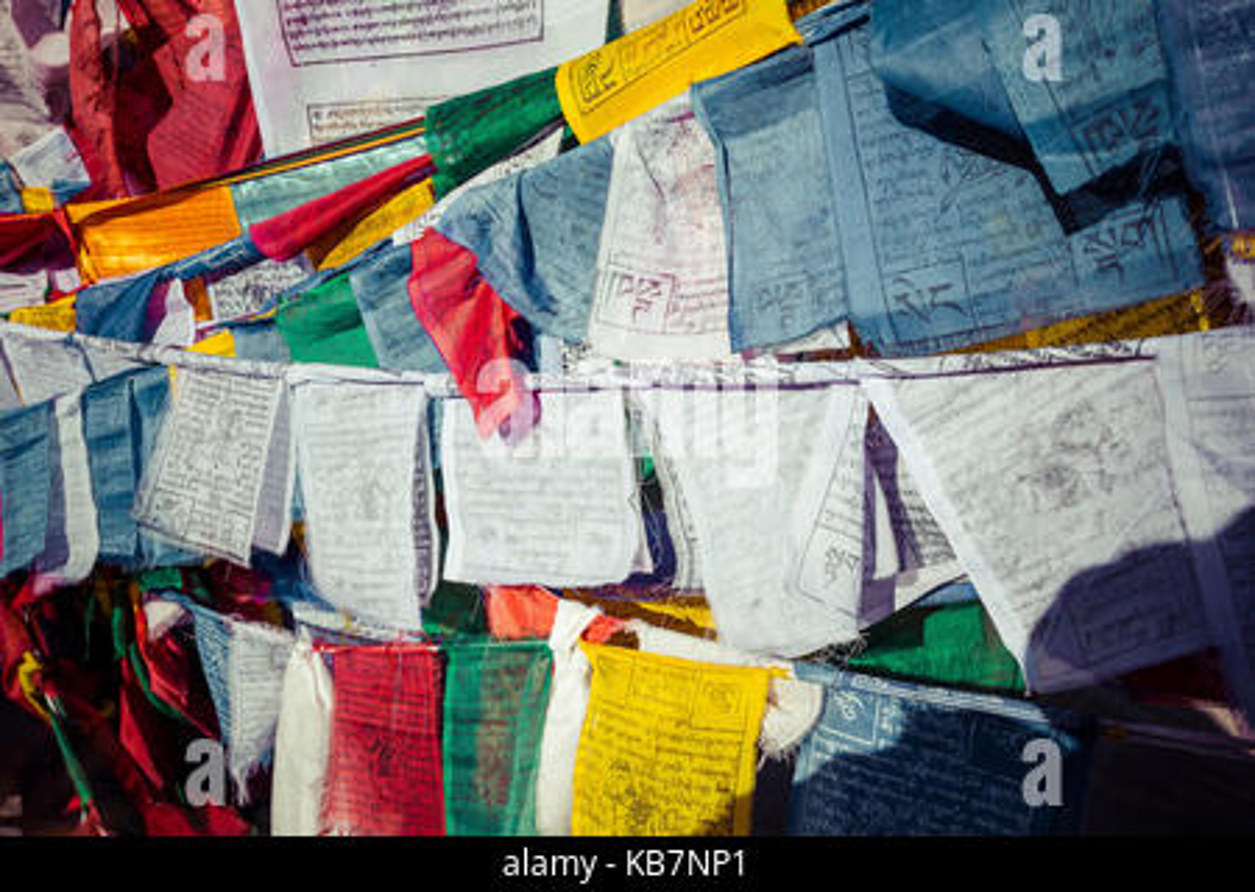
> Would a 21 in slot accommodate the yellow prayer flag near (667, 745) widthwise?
yes
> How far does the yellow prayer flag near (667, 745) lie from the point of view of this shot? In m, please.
0.878 m
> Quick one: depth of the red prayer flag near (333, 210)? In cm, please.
104.4 cm
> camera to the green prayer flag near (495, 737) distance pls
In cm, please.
100.1 cm
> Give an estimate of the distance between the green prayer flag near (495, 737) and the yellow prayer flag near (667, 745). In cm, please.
22.1 cm
